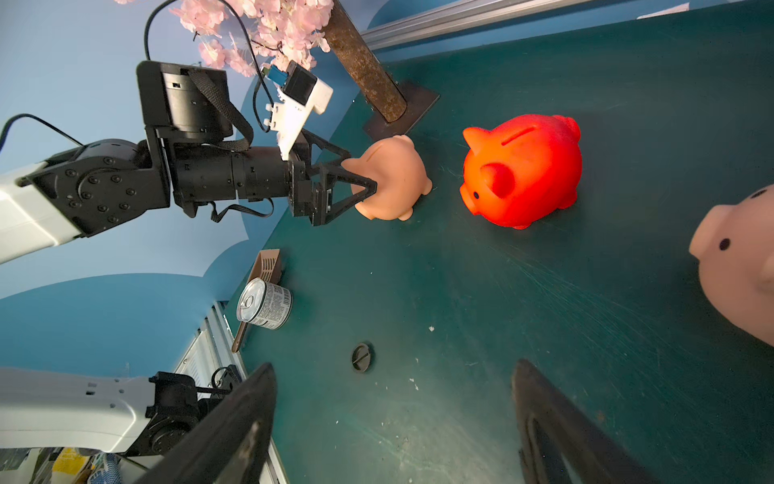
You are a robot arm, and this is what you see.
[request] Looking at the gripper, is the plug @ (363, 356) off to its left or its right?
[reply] Left, that's it.
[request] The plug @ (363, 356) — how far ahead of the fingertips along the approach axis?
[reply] Still 0.200 metres.
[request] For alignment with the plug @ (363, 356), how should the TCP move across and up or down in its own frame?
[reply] The gripper should go 0.033 metres to the left and 0.223 metres down.
